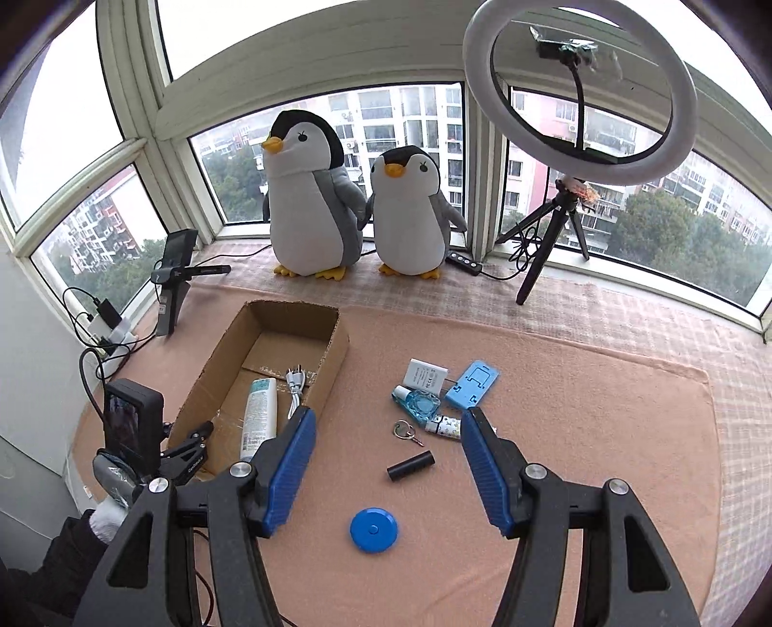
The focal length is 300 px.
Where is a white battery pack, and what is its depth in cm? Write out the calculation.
Position in the image: (426, 375)
Endpoints: (406, 371), (443, 383)
Size in the image = sqrt((443 - 406)**2 + (383 - 371)**2) = 39 px
True size ~ 4.7 cm
Distance from the camera = focal length * true size / size in the image = 300 * 4.7 / 39 = 36.2 cm
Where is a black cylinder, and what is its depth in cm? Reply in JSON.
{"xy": [411, 466], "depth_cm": 29.3}
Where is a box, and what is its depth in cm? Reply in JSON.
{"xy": [333, 357], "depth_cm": 35.7}
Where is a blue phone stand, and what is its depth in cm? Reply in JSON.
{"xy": [472, 386], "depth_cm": 33.8}
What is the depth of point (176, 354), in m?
0.468
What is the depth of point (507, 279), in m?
0.445
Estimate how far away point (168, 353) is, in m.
0.474
